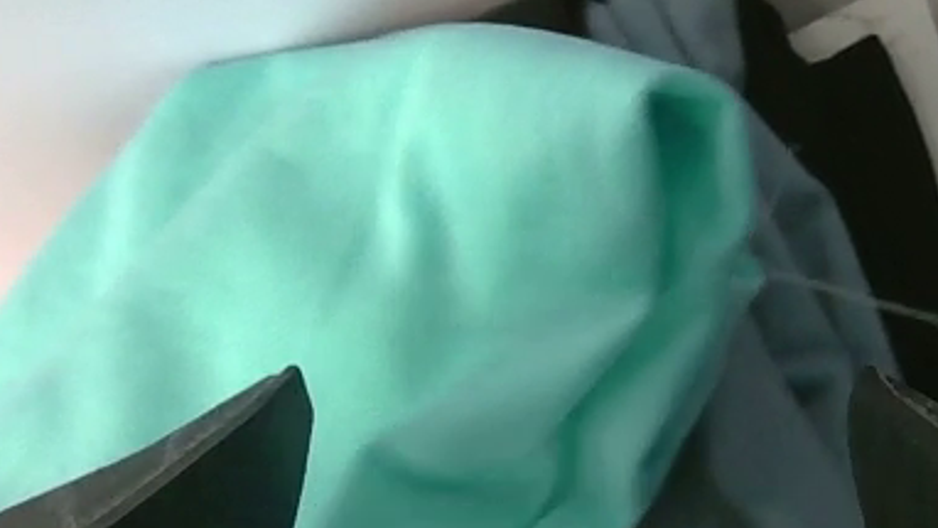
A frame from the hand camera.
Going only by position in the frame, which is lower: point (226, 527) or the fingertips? point (226, 527)
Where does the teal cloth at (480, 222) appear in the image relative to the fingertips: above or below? above
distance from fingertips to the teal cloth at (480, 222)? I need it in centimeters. 4.0 cm
